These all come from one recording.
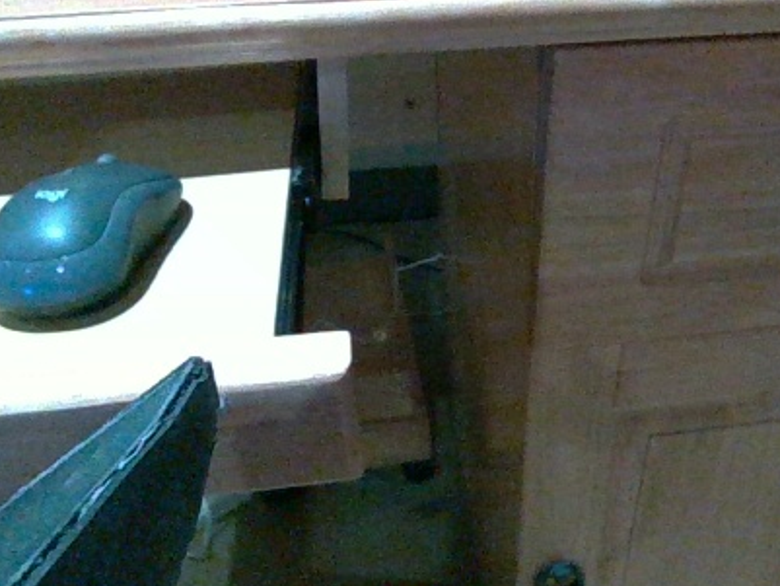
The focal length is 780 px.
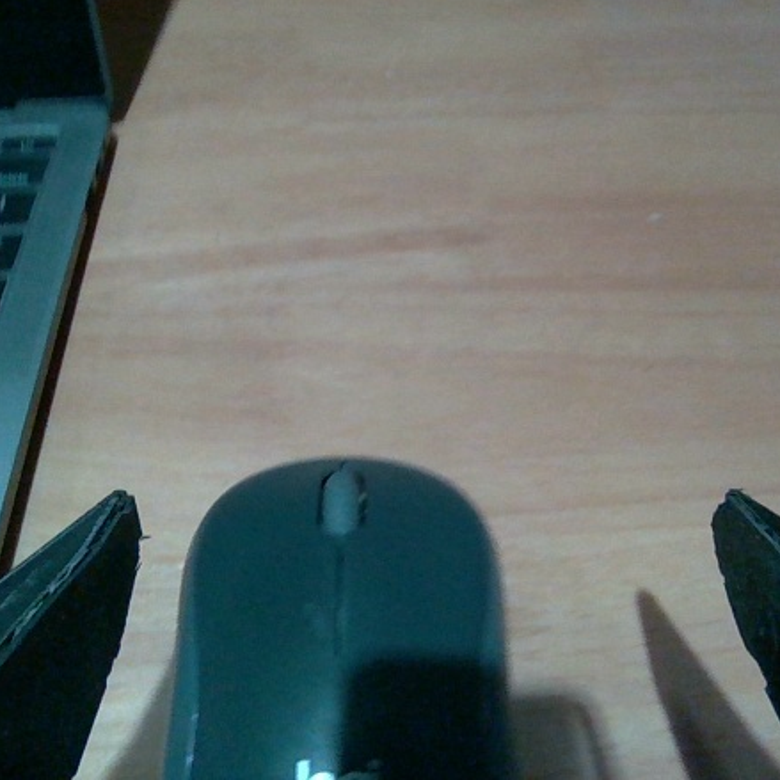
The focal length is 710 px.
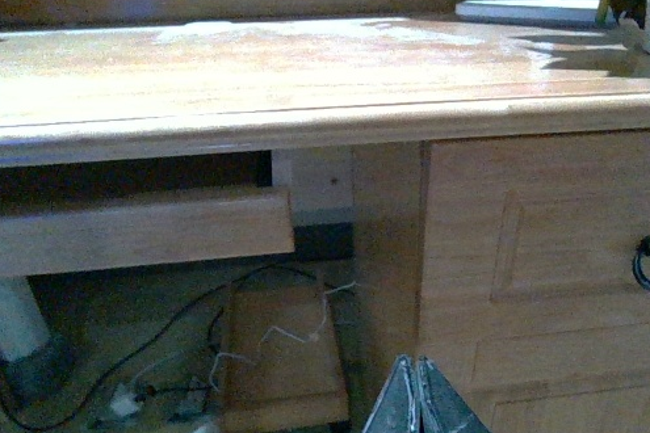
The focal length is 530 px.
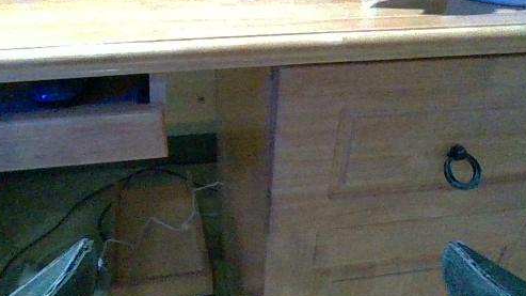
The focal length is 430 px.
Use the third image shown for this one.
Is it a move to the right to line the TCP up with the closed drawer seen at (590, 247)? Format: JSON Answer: {"value": true}
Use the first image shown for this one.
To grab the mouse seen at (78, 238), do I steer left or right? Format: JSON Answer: {"value": "left"}
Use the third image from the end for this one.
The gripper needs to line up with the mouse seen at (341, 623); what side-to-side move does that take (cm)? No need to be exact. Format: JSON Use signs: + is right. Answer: {"right_cm": -1}
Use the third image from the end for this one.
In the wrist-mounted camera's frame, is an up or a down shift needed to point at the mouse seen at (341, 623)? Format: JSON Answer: {"value": "down"}
